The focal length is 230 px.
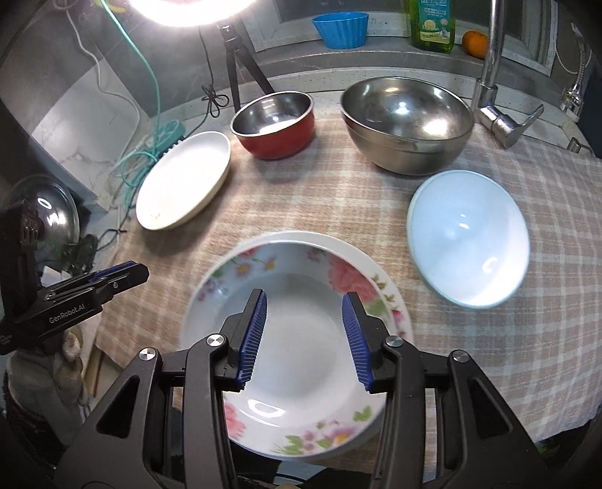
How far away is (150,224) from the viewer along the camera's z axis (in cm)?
27.7

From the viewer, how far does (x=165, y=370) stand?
0.061 metres

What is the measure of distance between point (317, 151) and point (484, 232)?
0.215 metres

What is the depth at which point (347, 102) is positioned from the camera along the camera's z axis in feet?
0.712

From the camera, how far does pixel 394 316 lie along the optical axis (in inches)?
6.19

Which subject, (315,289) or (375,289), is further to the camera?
(315,289)

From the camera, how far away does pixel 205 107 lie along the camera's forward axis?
47.8 centimetres

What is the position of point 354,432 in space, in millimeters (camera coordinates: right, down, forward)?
(35, 133, 114)

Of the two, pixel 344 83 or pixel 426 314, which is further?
pixel 344 83

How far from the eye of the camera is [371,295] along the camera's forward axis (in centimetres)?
15.7

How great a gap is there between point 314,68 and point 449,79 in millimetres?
270

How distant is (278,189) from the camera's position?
0.264 meters

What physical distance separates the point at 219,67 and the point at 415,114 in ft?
1.388

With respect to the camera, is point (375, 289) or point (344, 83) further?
point (344, 83)

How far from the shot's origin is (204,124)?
47.1 cm

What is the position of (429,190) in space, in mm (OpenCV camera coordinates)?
(99, -37, 159)

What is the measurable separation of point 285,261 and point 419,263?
0.106 m

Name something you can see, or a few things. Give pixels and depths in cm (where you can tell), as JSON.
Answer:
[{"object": "blue cup", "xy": [339, 28]}, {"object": "floral plate", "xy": [301, 338], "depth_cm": 18.6}]
